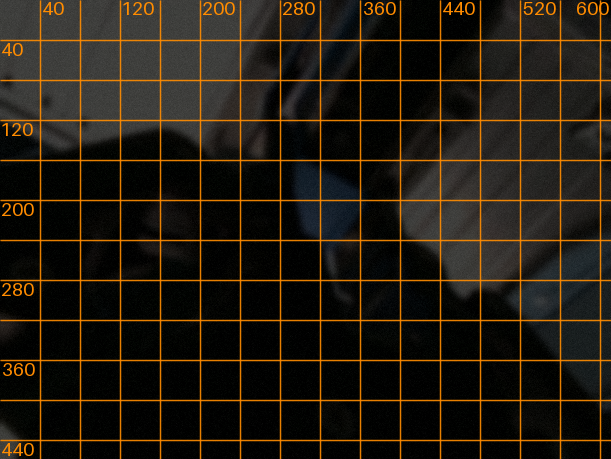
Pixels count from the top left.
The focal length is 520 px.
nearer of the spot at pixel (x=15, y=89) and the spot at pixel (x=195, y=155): spot at pixel (x=195, y=155)
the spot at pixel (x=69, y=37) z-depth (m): 0.45
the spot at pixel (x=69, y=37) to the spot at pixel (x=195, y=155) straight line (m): 0.43
